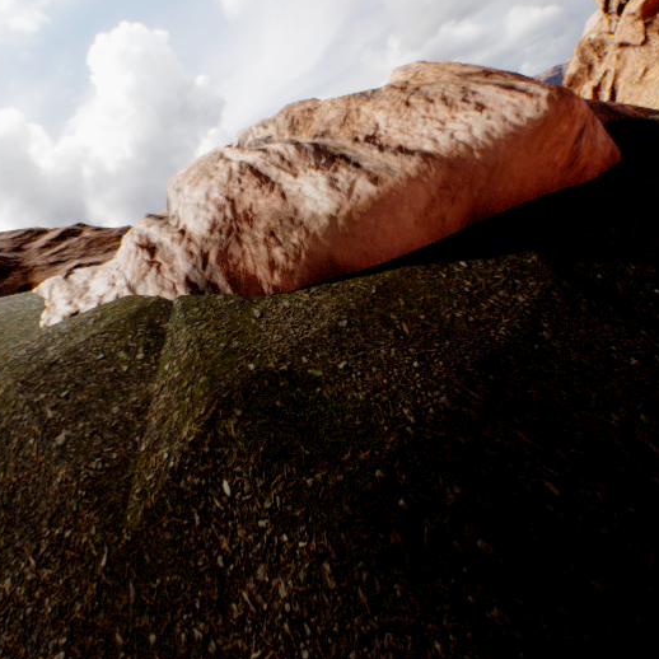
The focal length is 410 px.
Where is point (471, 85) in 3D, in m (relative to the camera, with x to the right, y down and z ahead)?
(1.83, -3.16, 5.47)

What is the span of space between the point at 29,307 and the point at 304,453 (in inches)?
181

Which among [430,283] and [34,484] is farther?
[430,283]

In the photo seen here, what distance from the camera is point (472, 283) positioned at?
392cm

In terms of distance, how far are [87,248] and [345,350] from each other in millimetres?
6562

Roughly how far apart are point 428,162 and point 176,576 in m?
4.55

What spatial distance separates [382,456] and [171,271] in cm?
319

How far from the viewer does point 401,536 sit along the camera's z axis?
2482 millimetres

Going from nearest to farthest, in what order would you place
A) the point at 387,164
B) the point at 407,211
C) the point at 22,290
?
the point at 407,211, the point at 387,164, the point at 22,290

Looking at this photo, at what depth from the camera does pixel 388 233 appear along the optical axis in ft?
14.2

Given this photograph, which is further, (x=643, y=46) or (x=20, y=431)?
(x=643, y=46)

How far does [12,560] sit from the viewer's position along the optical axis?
281 centimetres

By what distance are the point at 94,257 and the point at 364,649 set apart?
7.51m

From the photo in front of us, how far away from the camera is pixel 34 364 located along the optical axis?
12.5ft

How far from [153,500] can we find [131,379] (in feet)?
4.21

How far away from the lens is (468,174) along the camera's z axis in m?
4.57

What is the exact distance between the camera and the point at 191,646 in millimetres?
2320

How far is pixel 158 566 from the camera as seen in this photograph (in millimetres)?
2550

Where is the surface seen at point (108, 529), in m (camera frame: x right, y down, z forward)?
(-1.53, 1.39, 2.71)

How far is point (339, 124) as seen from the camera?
5976mm

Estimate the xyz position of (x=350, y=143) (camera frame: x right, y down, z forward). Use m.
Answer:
(0.26, -2.39, 5.31)

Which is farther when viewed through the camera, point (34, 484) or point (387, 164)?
point (387, 164)

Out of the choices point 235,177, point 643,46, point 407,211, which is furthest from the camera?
point 643,46
